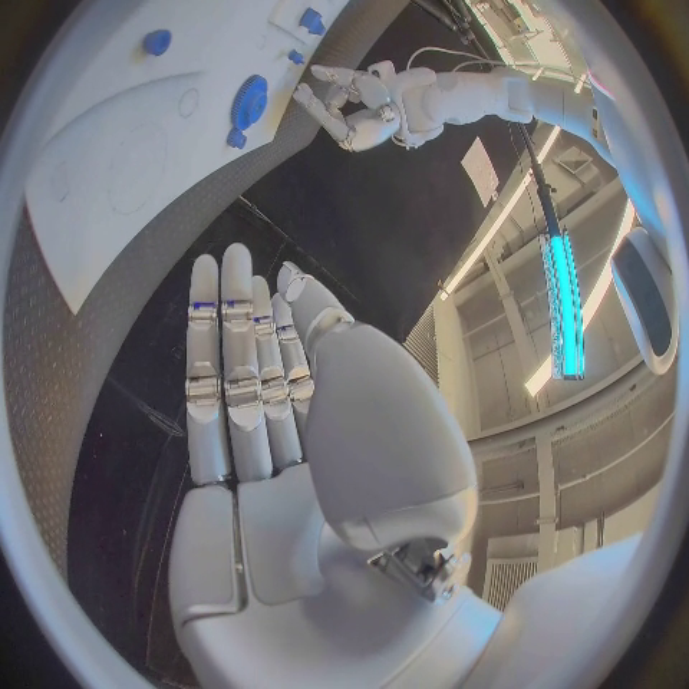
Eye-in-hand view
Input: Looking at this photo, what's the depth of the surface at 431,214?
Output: It's 90.6 cm away.
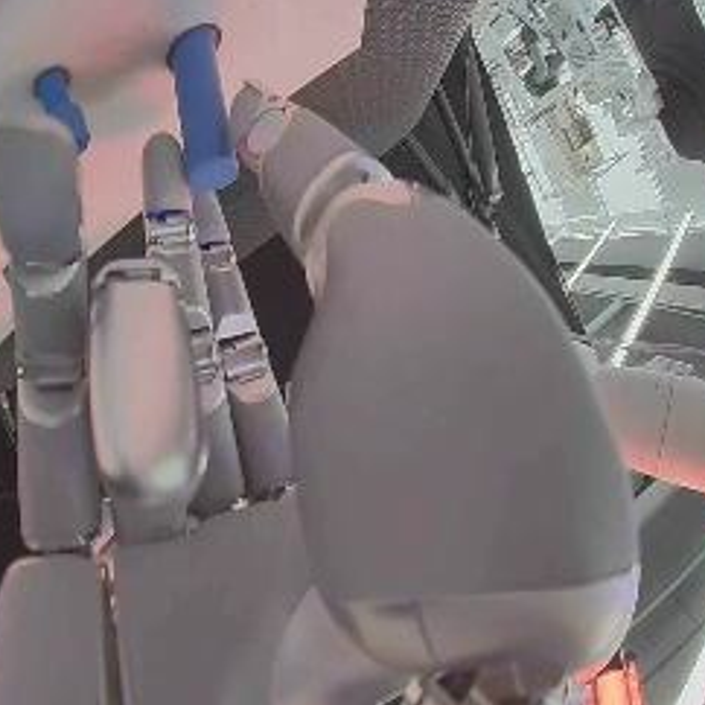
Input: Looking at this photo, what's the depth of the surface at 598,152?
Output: It's 328.3 cm away.
